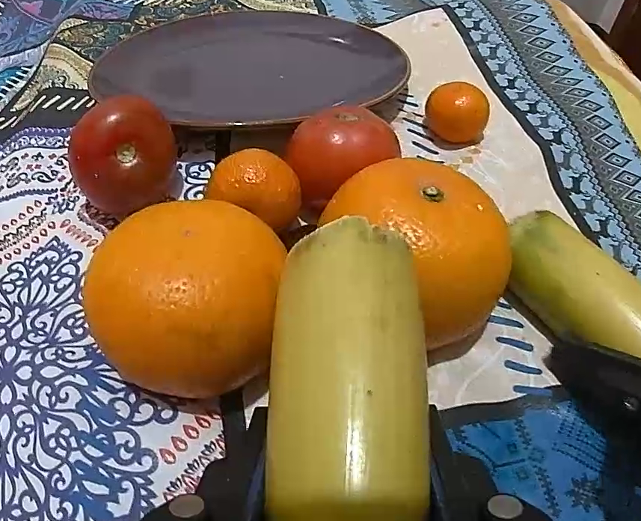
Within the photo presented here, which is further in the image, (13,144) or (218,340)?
(13,144)

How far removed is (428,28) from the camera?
0.303 m

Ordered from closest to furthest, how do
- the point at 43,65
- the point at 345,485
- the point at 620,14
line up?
the point at 345,485 < the point at 43,65 < the point at 620,14

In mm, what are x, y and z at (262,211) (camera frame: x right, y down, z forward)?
(-21, -18, 165)

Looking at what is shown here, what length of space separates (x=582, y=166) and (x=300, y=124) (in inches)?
6.25

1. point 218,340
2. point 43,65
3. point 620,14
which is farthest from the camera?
point 620,14

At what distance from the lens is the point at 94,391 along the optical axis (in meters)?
0.125

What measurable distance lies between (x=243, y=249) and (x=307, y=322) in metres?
0.034

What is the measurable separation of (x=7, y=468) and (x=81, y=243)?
96 millimetres

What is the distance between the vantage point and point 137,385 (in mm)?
129

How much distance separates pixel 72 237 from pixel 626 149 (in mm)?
309

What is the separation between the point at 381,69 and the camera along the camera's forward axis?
26.1cm

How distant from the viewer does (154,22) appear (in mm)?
336

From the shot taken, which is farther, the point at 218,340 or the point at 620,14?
the point at 620,14

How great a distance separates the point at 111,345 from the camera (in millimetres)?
112

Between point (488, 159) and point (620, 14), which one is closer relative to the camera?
point (488, 159)

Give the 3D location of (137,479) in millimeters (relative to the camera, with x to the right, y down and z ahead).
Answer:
(-51, 59, 109)

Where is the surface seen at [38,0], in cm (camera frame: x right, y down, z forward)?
(-30.4, -28.5, 36.7)

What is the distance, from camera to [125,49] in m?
0.268

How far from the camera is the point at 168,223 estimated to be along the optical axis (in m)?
0.122

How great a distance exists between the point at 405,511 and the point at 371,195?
0.092m

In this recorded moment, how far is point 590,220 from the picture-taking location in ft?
0.663

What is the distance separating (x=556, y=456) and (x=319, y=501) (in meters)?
0.094
